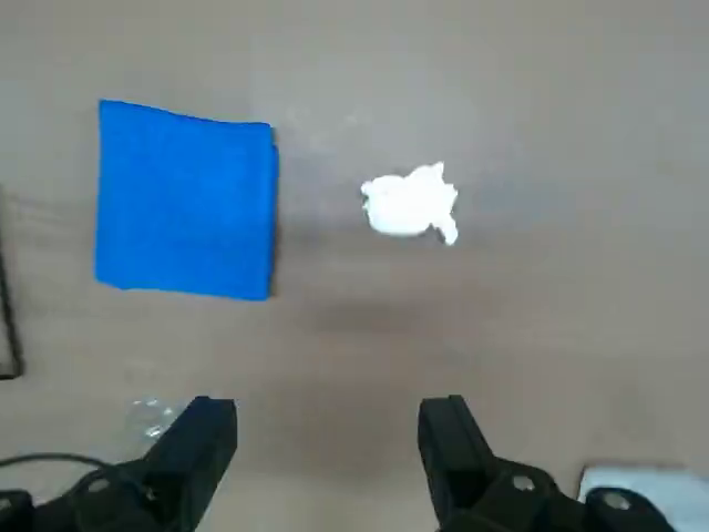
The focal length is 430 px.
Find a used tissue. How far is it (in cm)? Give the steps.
Position in the image: (409, 205)
Edge pixels: (368, 219), (454, 201)
Apparent size = sqrt((454 - 368)**2 + (219 - 201)**2) = 88 px
True size ~ 9.2 cm
Depth = focal length * true size / apparent size = 430 * 9.2 / 88 = 45.0 cm
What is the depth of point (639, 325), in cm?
48.8
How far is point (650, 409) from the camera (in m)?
0.512
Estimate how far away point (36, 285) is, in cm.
47.7
